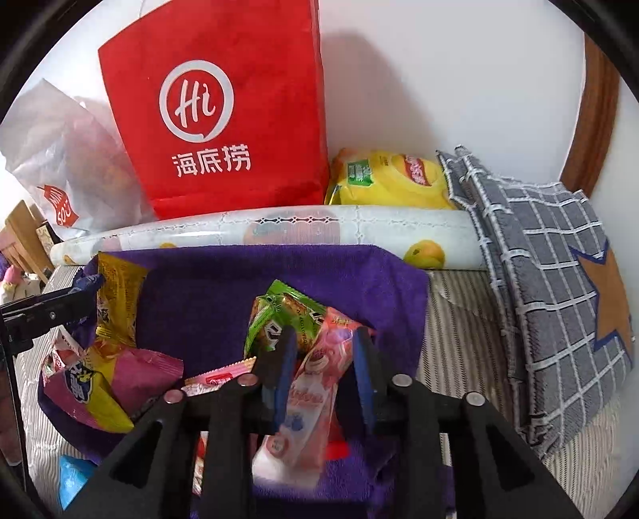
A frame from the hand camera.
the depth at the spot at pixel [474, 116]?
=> about 25.3 cm
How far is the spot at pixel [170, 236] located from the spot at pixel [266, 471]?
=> about 22.2 cm
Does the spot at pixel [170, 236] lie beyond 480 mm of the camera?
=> no
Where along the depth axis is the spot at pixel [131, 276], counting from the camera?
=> about 19.1 cm
